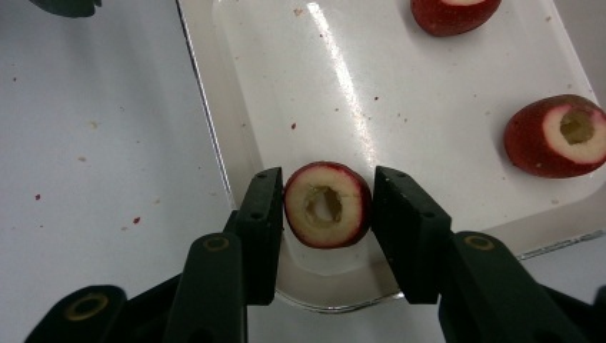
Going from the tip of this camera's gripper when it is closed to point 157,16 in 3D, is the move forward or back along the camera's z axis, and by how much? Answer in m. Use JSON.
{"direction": "forward", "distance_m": 0.023}

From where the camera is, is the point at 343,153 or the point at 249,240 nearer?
the point at 249,240

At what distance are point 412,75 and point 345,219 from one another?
0.07m

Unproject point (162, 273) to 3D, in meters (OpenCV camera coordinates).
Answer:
(-0.055, 0.040, 0.122)

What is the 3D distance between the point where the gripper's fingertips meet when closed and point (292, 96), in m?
0.04

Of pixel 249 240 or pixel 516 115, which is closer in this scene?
pixel 249 240

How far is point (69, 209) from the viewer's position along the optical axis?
127mm

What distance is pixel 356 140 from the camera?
4.77 inches

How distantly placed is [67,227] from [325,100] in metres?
0.12

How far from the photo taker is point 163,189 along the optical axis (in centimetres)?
12.6

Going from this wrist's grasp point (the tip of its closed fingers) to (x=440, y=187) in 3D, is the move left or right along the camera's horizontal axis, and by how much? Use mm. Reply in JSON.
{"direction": "right", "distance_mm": 44}

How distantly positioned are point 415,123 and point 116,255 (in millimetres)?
129

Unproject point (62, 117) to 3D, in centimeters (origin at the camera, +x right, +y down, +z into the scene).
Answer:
(-10.3, -2.3, 13.2)

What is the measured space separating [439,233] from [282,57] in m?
0.09

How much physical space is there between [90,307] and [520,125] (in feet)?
0.42

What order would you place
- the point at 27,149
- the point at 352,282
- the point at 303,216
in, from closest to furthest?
the point at 303,216
the point at 352,282
the point at 27,149

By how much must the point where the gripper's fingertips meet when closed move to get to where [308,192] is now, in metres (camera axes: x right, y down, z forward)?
(-0.007, 0.000, -0.022)

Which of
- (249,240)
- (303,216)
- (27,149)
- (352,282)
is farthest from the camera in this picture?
(27,149)

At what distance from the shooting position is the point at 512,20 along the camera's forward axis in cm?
12.3

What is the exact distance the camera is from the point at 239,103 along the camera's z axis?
126mm

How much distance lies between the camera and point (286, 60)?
127 mm

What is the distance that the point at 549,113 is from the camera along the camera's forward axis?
101 mm

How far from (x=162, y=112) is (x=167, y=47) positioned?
1.13 inches

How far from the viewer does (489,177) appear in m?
0.12

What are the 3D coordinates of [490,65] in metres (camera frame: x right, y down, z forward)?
(0.074, -0.042, 0.122)

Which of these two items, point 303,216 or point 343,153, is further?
point 343,153

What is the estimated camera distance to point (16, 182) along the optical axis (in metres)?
0.13
